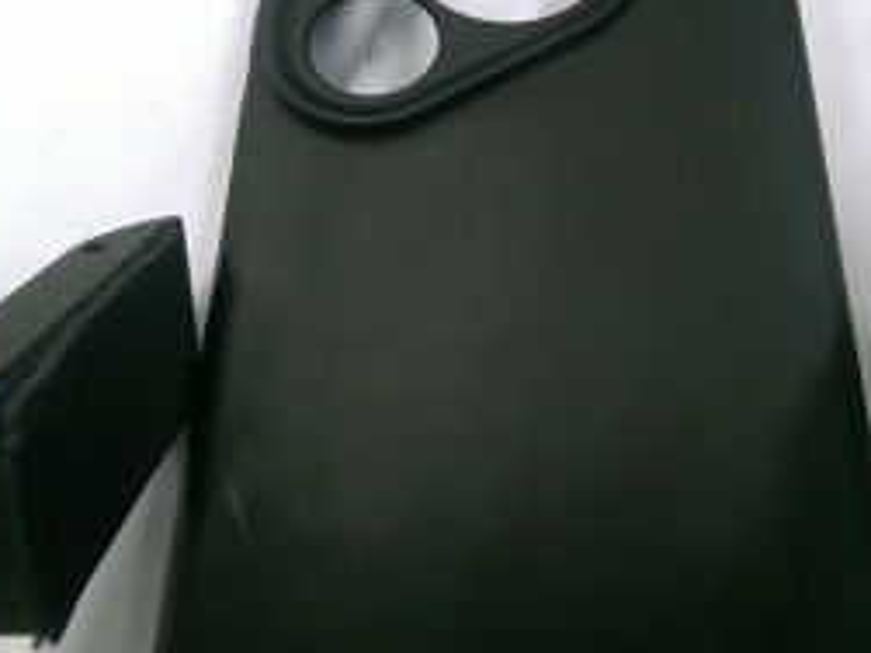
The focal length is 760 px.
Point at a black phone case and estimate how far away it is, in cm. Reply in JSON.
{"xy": [532, 460], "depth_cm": 8.3}
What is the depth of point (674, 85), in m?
0.100
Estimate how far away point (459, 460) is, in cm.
8.3
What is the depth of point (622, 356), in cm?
8.7
